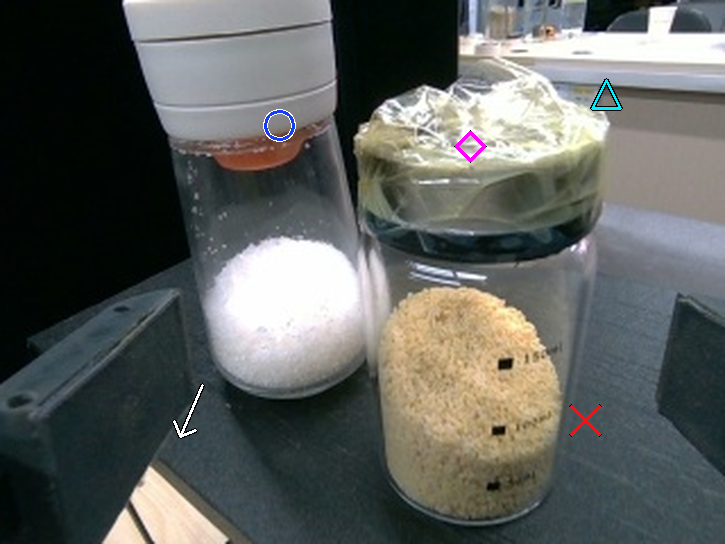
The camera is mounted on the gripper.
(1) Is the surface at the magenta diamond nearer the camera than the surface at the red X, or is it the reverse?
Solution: the surface at the magenta diamond
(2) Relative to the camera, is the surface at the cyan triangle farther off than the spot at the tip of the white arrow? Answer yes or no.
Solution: yes
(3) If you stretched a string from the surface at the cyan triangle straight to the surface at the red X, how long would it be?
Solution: approximately 146.9 centimetres
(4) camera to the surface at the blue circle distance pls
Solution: approximately 14.1 centimetres
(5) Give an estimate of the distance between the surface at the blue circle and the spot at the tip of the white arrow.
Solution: approximately 11.7 centimetres
